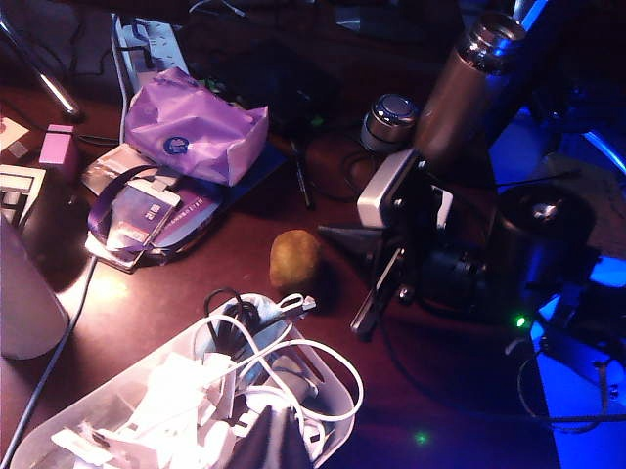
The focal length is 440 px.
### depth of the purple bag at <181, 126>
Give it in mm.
490 millimeters

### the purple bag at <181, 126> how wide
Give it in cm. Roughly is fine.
10 centimeters

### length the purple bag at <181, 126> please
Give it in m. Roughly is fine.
0.15 meters

